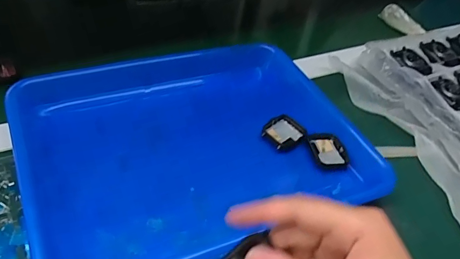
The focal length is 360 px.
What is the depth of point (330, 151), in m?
0.365
